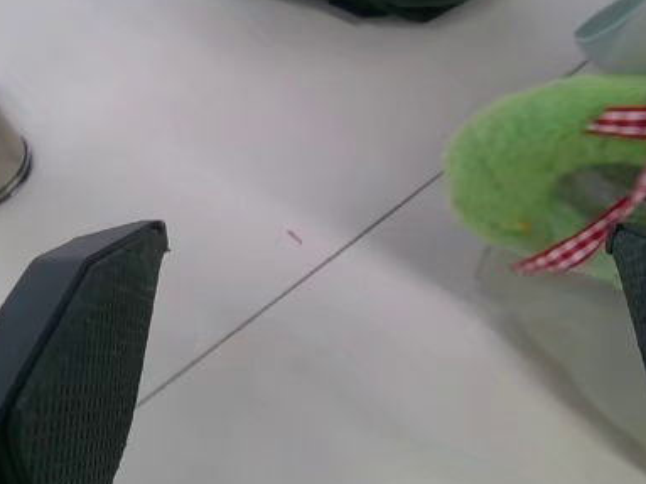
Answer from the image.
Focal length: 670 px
The vector from the green plush keychain located at (582, 171) to the surface at (37, 295) has a length of 14.0 centimetres.
From the lens, the green plush keychain located at (582, 171) is about 17.0 centimetres away.
The distance of the surface at (257, 351) from the surface at (314, 216) is about 7.3 centimetres.
The scene depth at the surface at (9, 154) is 32.8 centimetres.
The scene depth at the surface at (37, 295) is 7.3 centimetres.
The surface at (436, 49) appears at a camera distance of 37.9 centimetres.
Given the surface at (257, 351) and the surface at (314, 216), the farther one from the lens is the surface at (314, 216).
By my estimate, the surface at (252, 198) is 32.0 centimetres from the camera.
